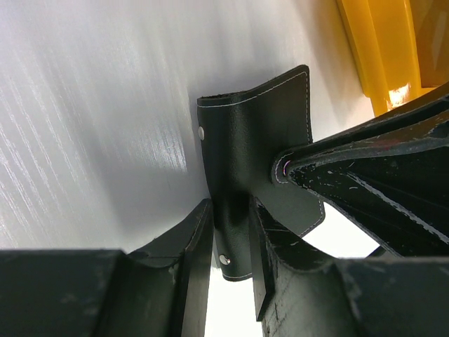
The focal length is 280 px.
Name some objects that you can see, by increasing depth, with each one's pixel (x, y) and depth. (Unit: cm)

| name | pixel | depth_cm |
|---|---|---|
| black leather pouch | [245, 131] | 13.5 |
| yellow plastic bin | [400, 48] | 15.3 |

